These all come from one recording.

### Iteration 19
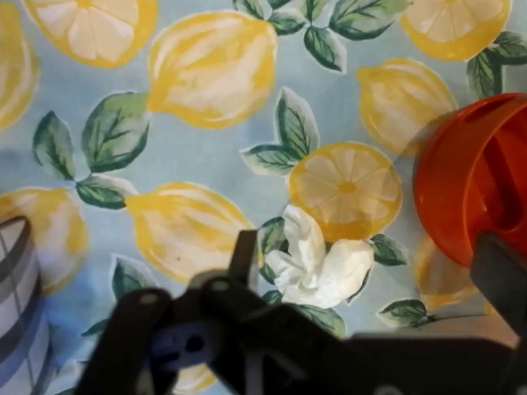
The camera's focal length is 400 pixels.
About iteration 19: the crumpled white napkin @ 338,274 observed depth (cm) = 25.6

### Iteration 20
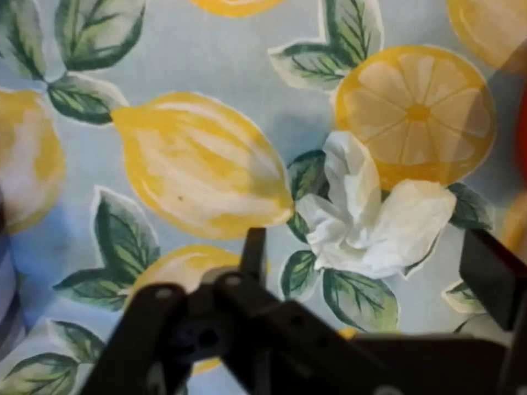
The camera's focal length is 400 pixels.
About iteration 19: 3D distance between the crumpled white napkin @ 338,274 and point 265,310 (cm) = 16.8
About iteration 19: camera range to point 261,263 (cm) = 28.2
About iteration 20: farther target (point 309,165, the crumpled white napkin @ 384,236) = point 309,165
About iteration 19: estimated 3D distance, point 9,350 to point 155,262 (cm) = 9.0
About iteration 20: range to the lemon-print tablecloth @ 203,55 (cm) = 19.2
